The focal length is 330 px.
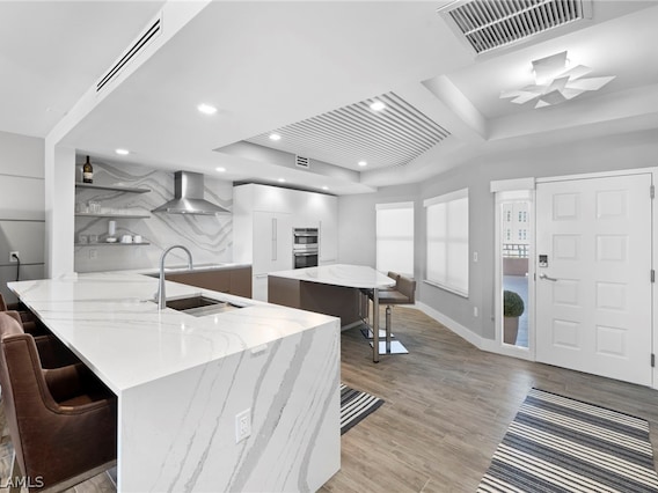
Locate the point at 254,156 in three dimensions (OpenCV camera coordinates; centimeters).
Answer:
(-98, -118, 432)

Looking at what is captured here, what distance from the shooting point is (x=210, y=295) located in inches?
104

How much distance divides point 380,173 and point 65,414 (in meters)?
5.42

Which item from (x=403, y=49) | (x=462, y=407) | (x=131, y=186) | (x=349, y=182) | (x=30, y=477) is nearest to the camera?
(x=30, y=477)

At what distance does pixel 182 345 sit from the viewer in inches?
56.0

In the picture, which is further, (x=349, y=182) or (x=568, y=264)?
(x=349, y=182)

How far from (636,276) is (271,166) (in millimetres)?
4270

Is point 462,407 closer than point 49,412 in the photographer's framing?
No

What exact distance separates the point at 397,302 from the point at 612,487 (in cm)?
237

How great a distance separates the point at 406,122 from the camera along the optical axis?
3.55m

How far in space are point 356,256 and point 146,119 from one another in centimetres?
504

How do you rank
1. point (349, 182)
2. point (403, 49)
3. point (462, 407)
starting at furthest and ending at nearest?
point (349, 182) → point (462, 407) → point (403, 49)

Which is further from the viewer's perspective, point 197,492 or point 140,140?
point 140,140

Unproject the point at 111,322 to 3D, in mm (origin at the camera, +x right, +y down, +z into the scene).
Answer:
(-1173, 410, 1784)

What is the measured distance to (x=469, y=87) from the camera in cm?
284

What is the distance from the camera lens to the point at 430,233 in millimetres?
5840

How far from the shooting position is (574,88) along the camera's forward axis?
2384 millimetres

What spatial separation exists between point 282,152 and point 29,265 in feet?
10.9

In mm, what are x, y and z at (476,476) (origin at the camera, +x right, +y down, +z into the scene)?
(864, 1344, 1906)

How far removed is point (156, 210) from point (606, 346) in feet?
18.8

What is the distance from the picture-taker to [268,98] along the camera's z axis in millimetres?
2351

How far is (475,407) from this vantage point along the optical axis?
2655 mm

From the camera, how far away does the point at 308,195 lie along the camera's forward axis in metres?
6.50
